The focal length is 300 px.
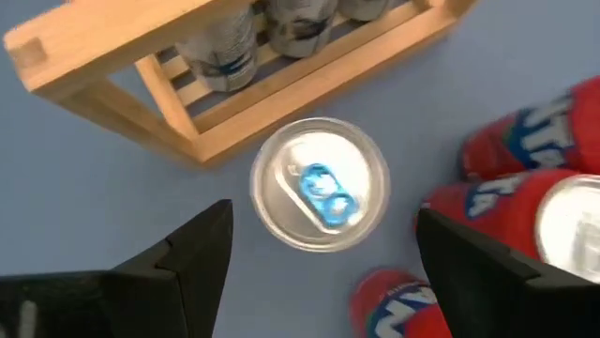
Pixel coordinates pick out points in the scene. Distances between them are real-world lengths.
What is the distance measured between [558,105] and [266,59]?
0.655 feet

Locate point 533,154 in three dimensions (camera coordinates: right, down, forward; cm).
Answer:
(13.2, -0.9, 17.3)

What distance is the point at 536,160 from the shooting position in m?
0.172

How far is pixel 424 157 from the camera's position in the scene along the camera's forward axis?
0.256 meters

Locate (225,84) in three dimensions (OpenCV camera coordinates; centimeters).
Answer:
(-5.8, -6.3, 22.0)

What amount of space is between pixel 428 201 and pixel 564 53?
0.205 m

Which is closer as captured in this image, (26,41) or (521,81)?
(26,41)

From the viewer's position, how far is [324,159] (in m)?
0.116

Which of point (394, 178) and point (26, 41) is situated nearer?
point (26, 41)

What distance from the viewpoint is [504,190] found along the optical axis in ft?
0.502

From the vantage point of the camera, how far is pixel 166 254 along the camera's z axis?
6.1 cm

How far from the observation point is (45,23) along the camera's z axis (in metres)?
0.067

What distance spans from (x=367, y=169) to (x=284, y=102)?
13.2cm

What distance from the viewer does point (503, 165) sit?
0.198 meters

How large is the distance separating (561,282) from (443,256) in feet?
0.093

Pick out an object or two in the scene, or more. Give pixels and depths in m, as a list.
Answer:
- blue-tabbed can (320, 183): 0.114 m

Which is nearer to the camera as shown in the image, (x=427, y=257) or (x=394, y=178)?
(x=427, y=257)

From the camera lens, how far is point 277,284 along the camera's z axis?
23.4 centimetres
